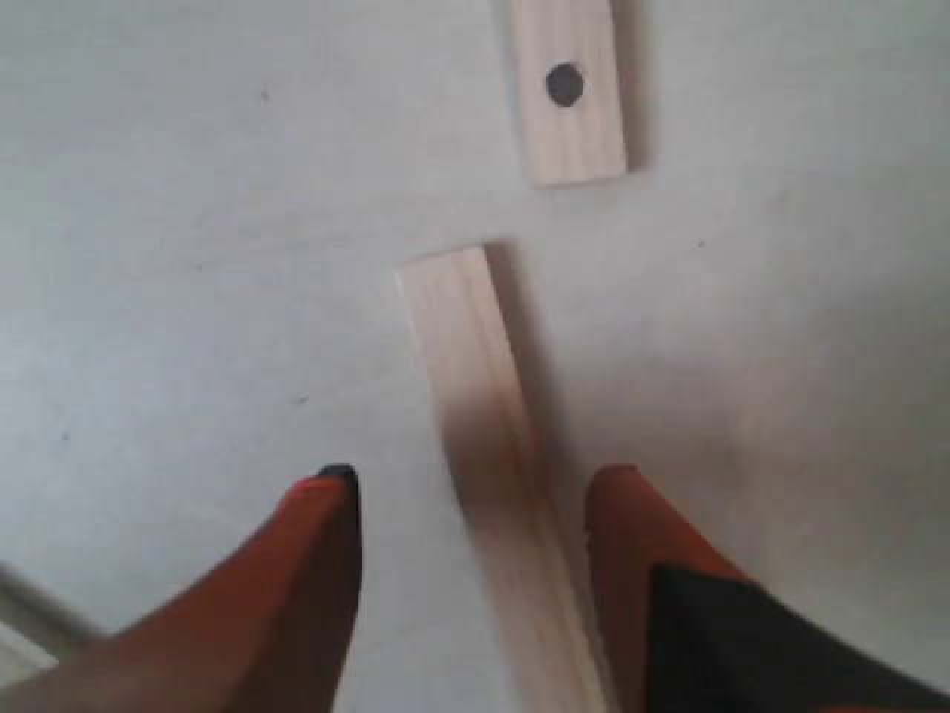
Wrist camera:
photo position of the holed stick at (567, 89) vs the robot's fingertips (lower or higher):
Higher.
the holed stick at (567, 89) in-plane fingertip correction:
Right: 2 centimeters; up: 7 centimeters.
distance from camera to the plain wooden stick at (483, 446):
14 centimeters.
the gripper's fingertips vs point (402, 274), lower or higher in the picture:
Lower.
